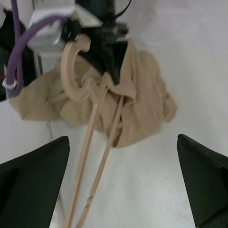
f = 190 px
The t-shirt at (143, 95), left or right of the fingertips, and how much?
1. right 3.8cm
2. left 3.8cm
1
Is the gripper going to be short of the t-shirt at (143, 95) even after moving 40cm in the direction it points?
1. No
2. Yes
1
